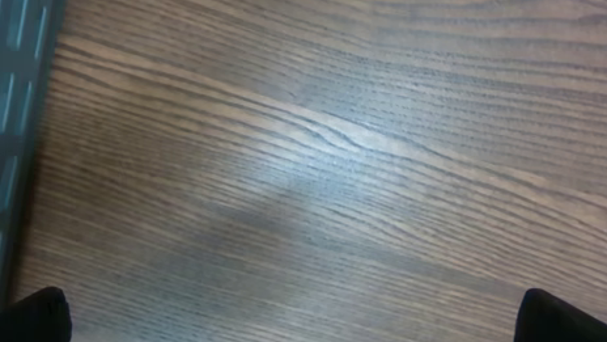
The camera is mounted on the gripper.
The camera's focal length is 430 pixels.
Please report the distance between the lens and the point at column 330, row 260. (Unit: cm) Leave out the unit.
27.0
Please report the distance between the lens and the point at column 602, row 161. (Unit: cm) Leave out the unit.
29.3
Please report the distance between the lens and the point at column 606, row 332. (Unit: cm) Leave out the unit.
7.3
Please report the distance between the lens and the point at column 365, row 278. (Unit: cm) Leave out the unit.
27.3
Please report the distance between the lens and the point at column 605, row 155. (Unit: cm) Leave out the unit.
29.3
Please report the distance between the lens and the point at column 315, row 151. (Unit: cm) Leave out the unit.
26.7
